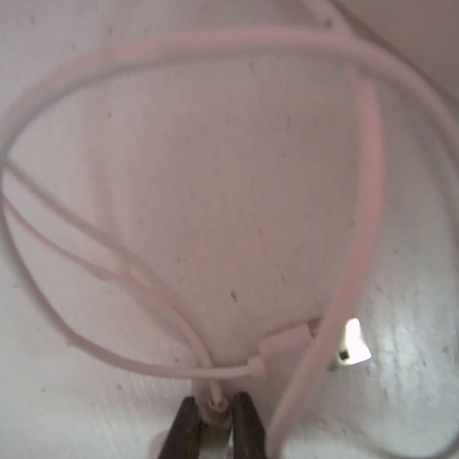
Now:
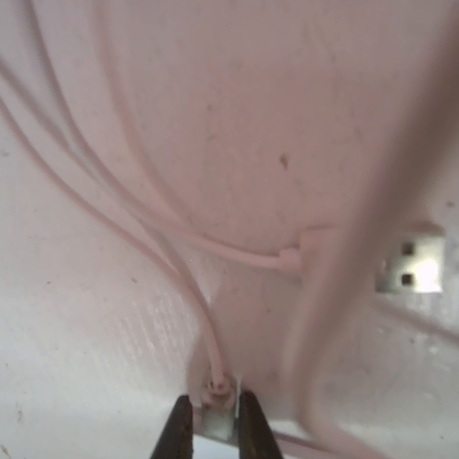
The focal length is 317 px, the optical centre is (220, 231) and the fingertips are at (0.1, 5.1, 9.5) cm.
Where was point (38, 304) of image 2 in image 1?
[31, 410]
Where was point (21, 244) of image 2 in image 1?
[21, 357]
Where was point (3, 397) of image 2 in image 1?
out of view
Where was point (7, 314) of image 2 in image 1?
[0, 419]
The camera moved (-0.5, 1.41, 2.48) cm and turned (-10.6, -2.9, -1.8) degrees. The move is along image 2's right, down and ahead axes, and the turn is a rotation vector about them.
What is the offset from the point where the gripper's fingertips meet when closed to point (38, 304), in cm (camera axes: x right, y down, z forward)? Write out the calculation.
Same point in image 1: (31, 410)
Lens distortion: small, but non-square pixels can throw off triangulation
Estimated depth ≈ 10.3 cm
Right of the camera ≈ -5.9 cm
Down from the camera ≈ 2.2 cm
Offset = (right, down, depth) - fingertips = (-5.9, 2.2, 10.3) - (0.1, 5.1, 9.5) = (-6.0, -2.9, 0.8) cm
Between the fingers? no
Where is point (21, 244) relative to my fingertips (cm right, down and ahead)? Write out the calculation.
Same point in image 1: (21, 357)
Lens distortion: small, but non-square pixels can throw off triangulation
Estimated depth ≈ 9.4 cm
Right of the camera = (x - centre x) * depth / focal length = (21 - 220) * 9.4 / 317 = -5.9 cm
Down from the camera = (y - centre y) * depth / focal length = (244 - 231) * 9.4 / 317 = 0.4 cm
Offset = (right, down, depth) - fingertips = (-5.9, 0.4, 9.4) - (0.1, 5.1, 9.5) = (-6.0, -4.7, -0.1) cm
Between the fingers? no
